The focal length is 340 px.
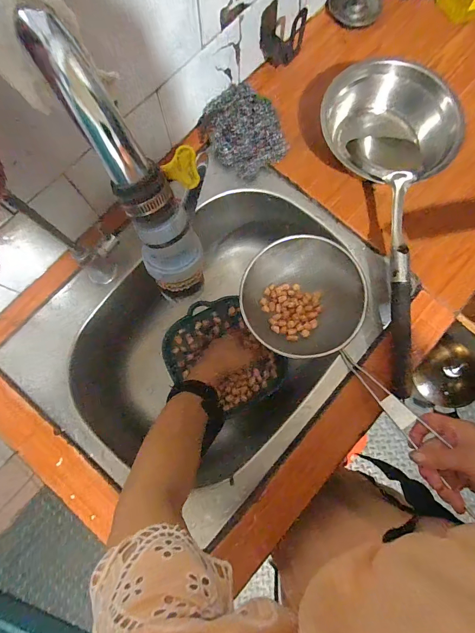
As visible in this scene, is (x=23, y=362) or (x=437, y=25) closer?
(x=23, y=362)

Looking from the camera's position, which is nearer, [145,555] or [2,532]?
[145,555]

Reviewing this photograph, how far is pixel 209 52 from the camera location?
44.3 centimetres

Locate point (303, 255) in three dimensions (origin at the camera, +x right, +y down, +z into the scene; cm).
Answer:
(9.7, -9.0, 50.0)

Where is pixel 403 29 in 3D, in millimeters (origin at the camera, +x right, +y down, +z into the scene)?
(279, -482, 570)

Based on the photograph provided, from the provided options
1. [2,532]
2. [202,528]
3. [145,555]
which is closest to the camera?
[145,555]

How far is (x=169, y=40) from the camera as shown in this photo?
0.380m

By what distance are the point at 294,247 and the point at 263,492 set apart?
33.4 centimetres

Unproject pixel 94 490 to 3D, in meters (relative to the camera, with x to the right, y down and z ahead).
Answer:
(-0.178, 0.216, 0.422)

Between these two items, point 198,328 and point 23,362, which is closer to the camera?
point 23,362

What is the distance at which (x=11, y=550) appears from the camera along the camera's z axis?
1107mm

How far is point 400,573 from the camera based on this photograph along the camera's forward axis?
0.250m

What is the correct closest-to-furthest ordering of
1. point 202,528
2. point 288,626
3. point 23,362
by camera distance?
point 288,626 < point 202,528 < point 23,362

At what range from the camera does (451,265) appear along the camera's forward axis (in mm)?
491

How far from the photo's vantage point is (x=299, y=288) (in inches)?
20.24

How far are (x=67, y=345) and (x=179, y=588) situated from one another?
34.0 centimetres

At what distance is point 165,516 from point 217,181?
1.453ft

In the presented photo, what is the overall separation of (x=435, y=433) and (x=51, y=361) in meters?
0.484

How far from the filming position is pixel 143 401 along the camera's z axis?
59.4cm

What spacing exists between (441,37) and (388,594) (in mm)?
776

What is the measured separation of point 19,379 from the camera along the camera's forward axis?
45.2 cm

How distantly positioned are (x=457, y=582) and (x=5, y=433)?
48.2cm

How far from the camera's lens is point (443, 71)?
558 mm
